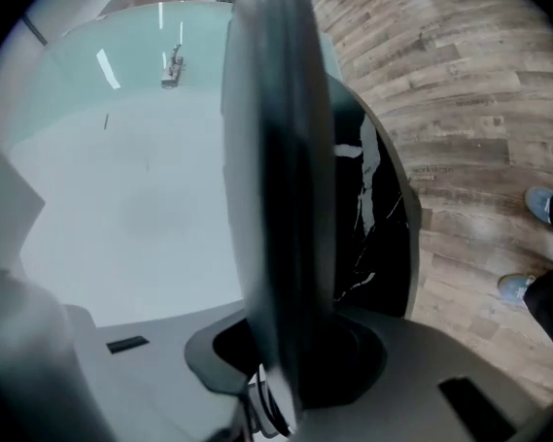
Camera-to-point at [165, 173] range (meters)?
around 0.611 metres

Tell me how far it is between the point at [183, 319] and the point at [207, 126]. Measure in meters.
around 1.132 metres

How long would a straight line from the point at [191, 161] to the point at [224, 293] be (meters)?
around 0.768 metres

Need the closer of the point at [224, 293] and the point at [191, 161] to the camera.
the point at [191, 161]

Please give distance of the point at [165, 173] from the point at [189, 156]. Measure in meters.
around 0.139 metres

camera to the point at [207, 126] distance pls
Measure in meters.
around 0.631 metres

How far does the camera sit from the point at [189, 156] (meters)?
around 0.635 metres

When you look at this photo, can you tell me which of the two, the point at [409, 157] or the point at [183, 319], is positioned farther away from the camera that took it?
the point at [183, 319]

